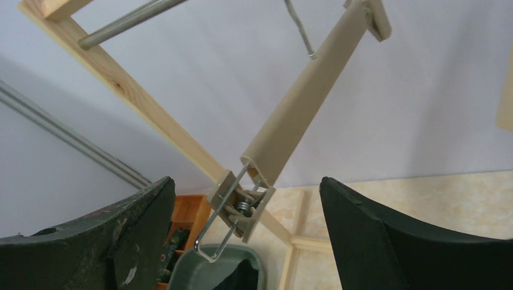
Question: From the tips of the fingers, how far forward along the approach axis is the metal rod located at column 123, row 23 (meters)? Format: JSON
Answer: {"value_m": 0.119}

